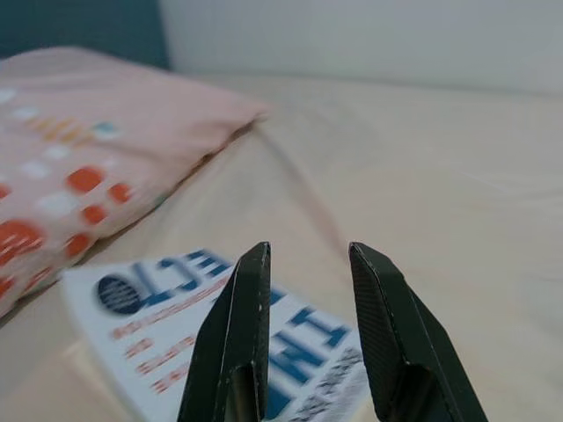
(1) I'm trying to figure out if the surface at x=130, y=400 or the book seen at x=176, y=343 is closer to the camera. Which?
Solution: The surface at x=130, y=400.
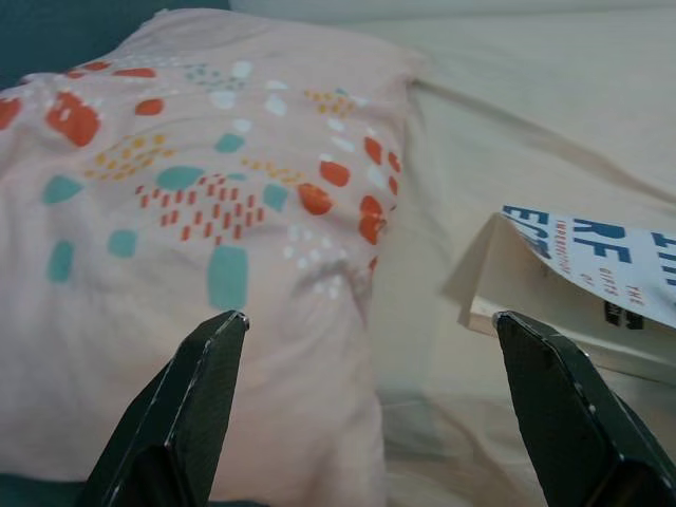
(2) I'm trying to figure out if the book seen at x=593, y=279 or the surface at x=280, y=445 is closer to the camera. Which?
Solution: The surface at x=280, y=445.
